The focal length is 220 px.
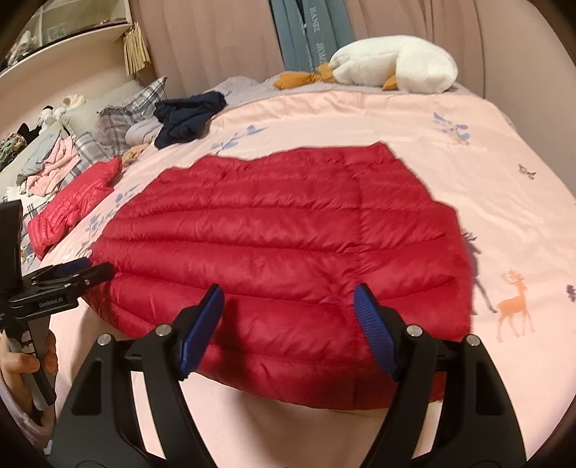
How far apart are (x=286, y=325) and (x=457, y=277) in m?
0.11

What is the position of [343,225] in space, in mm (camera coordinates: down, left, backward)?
(-2, -38, -148)

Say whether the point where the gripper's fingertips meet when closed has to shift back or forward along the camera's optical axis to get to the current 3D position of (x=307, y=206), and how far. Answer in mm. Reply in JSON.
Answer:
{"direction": "forward", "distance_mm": 34}

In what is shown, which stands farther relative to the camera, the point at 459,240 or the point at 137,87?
the point at 137,87

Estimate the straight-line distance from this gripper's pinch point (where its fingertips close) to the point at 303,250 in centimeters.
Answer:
2.7

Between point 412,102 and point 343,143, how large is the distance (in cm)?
34.4

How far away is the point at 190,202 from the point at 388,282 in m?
0.17

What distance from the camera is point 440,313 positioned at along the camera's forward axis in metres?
0.10

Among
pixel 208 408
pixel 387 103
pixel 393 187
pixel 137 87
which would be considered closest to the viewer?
pixel 208 408

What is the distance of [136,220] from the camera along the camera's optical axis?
0.659 feet

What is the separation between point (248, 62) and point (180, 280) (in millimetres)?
1540

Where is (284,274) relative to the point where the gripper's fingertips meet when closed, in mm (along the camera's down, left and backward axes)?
(-9, 3, -3)

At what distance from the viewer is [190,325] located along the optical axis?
0.252 ft

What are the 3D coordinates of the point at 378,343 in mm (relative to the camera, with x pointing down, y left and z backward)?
(46, -36, -75)

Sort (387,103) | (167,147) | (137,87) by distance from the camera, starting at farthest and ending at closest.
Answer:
(137,87)
(167,147)
(387,103)

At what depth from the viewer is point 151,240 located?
0.17m

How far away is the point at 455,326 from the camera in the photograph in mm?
91

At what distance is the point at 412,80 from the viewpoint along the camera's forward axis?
1.633 feet

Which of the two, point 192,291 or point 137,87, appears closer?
point 192,291

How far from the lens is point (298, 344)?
108 millimetres

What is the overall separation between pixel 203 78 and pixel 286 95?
1.11 m

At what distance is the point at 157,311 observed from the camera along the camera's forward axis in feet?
0.42

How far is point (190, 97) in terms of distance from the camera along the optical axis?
70.0 cm

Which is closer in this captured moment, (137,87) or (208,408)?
(208,408)

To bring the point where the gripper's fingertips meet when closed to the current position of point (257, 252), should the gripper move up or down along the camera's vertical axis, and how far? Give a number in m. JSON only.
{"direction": "up", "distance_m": 0.021}

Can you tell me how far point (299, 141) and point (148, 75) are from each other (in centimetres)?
176.6

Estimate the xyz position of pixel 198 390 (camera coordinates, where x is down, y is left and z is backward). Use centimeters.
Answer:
(13.3, 7.4, -13.5)
